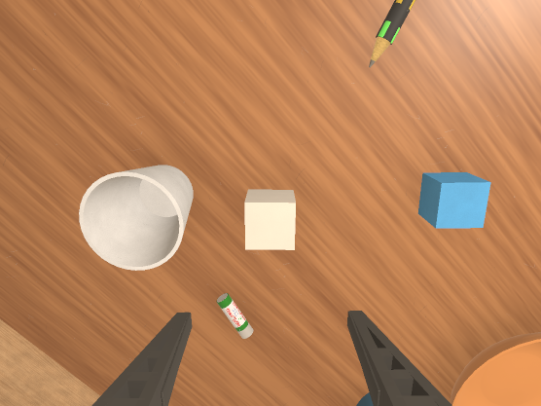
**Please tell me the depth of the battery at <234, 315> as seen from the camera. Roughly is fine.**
Approx. 362 millimetres

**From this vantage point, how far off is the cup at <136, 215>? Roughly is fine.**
Approx. 323 millimetres

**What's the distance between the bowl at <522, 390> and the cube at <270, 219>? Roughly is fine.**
Approx. 353 millimetres

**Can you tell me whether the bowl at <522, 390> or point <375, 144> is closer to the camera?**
Point <375, 144>

